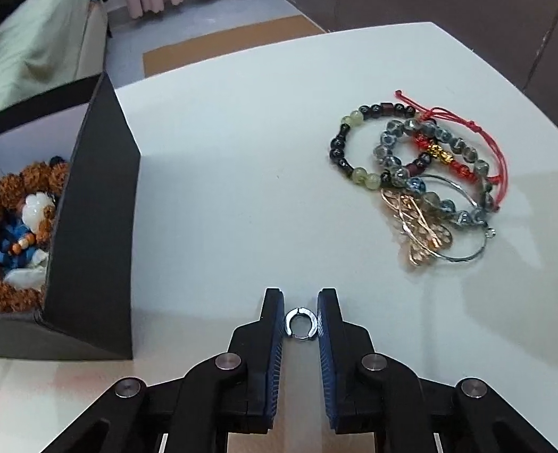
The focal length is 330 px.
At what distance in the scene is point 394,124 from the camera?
165mm

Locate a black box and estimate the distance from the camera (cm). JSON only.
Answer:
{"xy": [94, 226], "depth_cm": 10.8}

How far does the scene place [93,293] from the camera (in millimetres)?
99

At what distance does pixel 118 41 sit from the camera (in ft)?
3.811

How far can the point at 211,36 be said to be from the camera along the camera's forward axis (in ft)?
3.594

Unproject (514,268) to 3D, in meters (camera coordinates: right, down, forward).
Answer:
(0.114, 0.022, 0.129)

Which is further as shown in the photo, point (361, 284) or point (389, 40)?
point (389, 40)

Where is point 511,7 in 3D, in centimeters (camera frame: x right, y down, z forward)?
(42.6, -40.4, 38.6)

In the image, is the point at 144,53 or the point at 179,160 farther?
the point at 144,53

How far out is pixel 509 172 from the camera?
0.518 ft

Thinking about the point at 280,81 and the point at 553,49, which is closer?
the point at 280,81

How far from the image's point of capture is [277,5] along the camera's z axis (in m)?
1.243

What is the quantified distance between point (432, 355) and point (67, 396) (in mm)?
155

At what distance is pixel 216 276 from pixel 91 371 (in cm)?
7.2

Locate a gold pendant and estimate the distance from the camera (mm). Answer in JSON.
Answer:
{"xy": [440, 154], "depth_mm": 156}

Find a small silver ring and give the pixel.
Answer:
[300, 323]

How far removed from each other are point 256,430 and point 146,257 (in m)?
0.099

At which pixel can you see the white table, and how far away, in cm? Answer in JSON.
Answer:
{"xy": [232, 162], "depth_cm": 16.9}

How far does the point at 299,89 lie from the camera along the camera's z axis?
198 mm

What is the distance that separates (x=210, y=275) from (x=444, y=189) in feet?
0.404

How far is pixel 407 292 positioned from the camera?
0.128m
